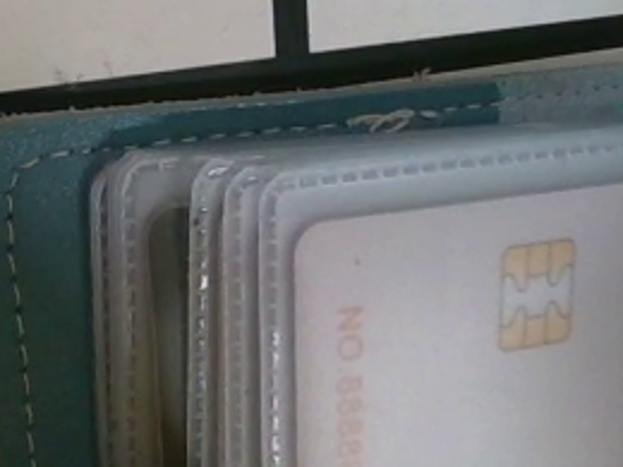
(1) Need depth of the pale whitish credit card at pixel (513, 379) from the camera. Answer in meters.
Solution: Around 0.101 m.
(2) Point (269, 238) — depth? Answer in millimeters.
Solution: I'd estimate 86 mm.
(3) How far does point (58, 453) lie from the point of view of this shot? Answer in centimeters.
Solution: Looks like 8.9 cm.
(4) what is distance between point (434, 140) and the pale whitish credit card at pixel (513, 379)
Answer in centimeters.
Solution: About 2.6 cm.
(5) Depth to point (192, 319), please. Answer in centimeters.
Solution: 8.8 cm or so.
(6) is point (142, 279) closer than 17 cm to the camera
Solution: yes
